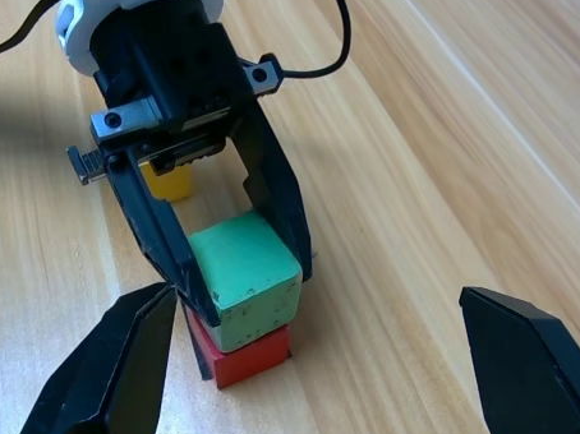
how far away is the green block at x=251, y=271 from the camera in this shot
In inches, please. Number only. 8.4
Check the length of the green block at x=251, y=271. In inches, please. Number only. 2.2
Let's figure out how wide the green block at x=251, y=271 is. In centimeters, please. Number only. 3.9
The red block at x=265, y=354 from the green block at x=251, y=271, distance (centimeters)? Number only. 5.8
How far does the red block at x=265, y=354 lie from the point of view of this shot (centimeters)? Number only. 25.4
